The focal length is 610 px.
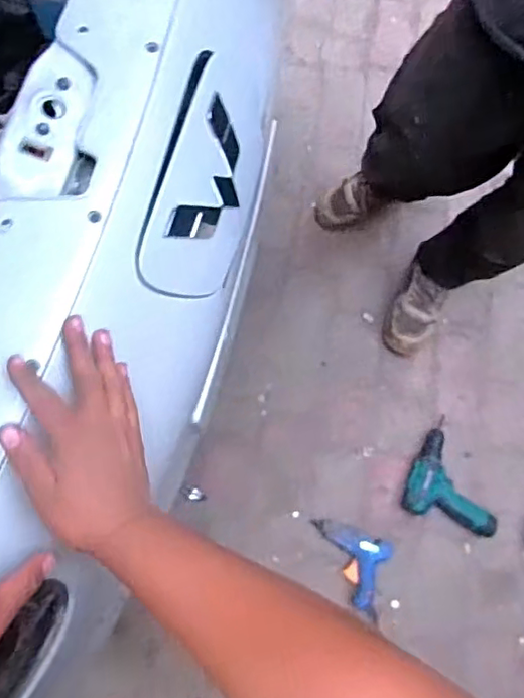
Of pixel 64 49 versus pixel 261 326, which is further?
pixel 261 326

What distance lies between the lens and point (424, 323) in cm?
138.2

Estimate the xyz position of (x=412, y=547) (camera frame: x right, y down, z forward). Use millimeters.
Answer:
(310, 406, 1313)

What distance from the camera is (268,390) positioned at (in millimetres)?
1353

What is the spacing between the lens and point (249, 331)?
1.36m

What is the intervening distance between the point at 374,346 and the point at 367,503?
34.3cm

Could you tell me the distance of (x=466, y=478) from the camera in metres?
1.36

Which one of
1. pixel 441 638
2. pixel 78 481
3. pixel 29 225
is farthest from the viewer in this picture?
pixel 441 638

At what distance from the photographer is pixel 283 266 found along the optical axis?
4.649 ft

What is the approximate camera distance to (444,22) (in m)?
0.75

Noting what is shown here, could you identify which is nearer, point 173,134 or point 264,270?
point 173,134

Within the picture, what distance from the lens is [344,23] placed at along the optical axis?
1.58 m

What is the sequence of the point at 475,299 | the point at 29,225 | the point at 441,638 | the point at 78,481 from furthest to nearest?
the point at 475,299, the point at 441,638, the point at 29,225, the point at 78,481

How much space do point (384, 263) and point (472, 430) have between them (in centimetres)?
42.8

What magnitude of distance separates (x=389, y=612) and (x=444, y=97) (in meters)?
0.99

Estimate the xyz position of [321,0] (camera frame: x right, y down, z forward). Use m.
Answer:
(0.163, -0.953, 1.583)

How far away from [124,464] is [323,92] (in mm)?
1327

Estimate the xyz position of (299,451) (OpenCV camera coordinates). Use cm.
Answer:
(8.0, 21.8, 134.4)

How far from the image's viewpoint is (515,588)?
1.34 m

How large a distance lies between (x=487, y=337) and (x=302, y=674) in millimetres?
1208

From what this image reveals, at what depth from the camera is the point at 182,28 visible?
633 millimetres

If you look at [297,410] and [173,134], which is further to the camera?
[297,410]

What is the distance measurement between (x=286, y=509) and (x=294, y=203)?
698mm
